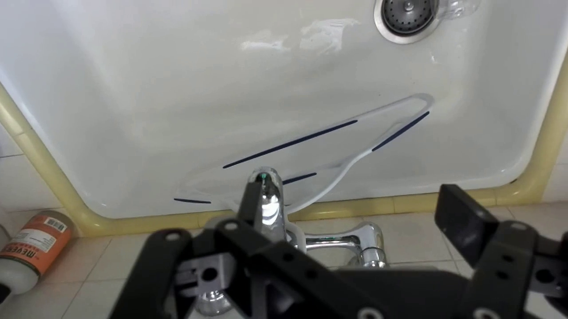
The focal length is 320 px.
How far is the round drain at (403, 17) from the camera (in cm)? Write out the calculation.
Actual size ≈ 7.8 cm
Edge pixels: (383, 17), (432, 17)
Size in pixels = 432 - 383 = 49 px
Depth = focal length * actual size / size in pixels = 320 * 7.8 / 49 = 50.9 cm
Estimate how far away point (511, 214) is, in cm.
51.4
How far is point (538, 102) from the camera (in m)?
0.43
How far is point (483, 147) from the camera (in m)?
0.54
